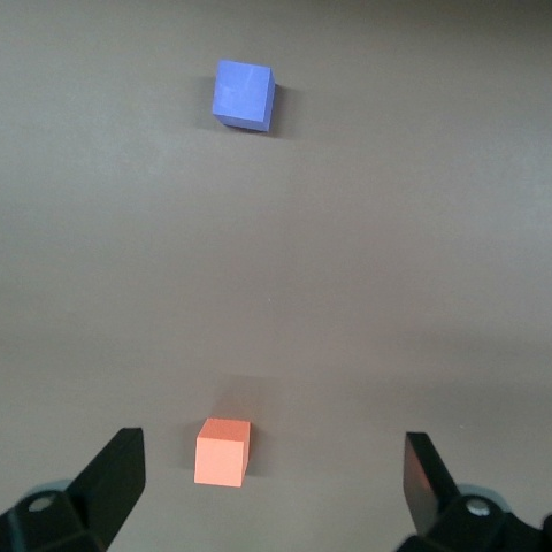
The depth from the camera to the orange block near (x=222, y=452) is 22.3 inches.
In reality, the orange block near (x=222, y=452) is 2.7 inches wide.
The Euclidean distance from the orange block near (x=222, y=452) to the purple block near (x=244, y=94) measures 17.2 inches.
